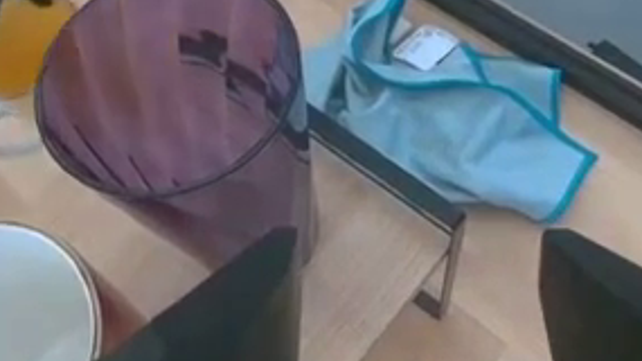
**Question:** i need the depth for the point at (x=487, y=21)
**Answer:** 59.0cm

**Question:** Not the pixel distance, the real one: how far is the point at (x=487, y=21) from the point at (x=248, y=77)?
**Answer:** 33.2cm

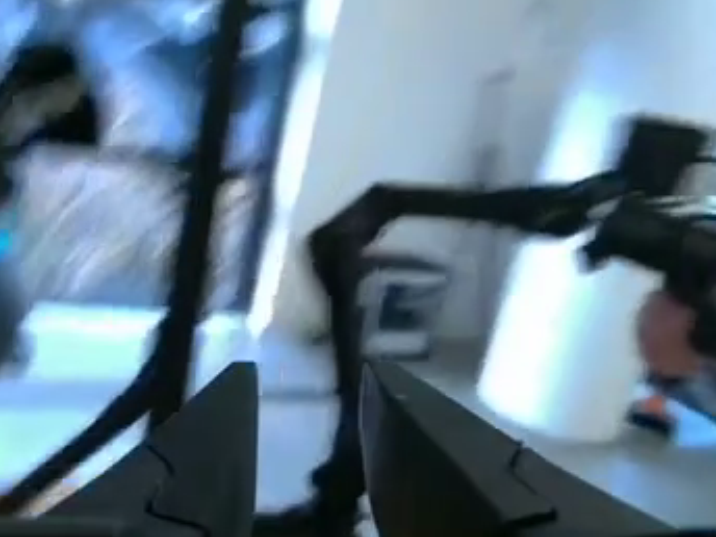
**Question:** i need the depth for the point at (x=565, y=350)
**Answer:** 292.5cm

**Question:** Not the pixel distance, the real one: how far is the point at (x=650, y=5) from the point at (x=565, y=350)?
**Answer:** 142.7cm

